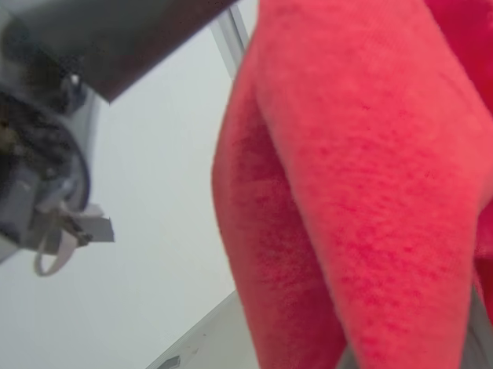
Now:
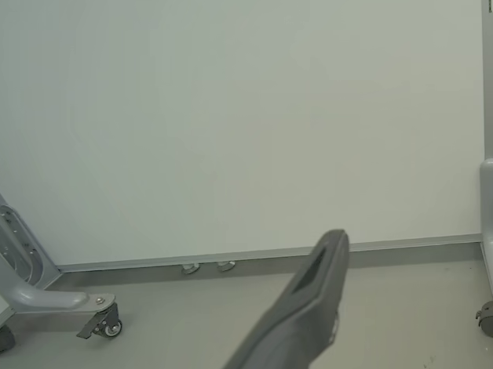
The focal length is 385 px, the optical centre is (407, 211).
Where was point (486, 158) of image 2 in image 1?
out of view
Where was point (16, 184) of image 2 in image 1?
hidden
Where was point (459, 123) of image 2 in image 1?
out of view
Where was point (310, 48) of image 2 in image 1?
out of view
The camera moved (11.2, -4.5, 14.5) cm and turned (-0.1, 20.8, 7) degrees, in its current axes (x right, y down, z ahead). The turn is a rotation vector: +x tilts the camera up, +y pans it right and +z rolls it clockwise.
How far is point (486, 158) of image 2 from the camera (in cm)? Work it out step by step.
Same point in image 1: out of view, so can't triangulate
Estimated depth ~ 67.3 cm
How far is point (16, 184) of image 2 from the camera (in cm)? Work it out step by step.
Same point in image 1: hidden, so can't triangulate
Estimated depth ~ 72.8 cm
